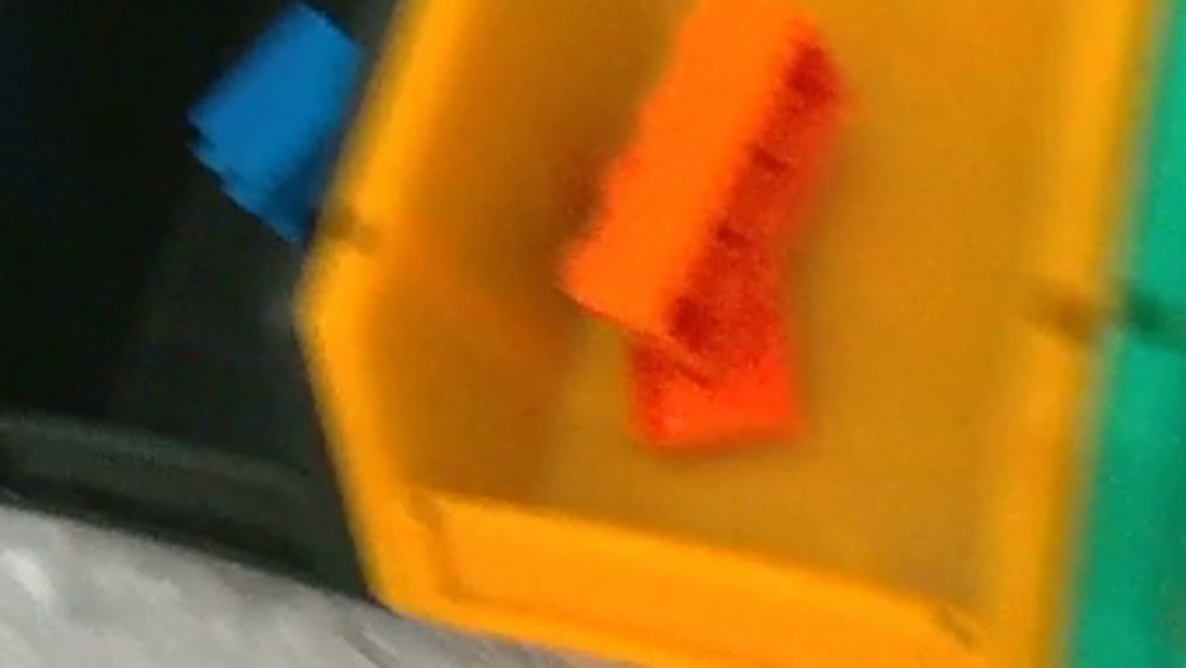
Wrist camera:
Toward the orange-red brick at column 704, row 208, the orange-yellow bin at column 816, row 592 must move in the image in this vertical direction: up.
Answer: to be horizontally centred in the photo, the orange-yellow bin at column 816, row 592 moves left.
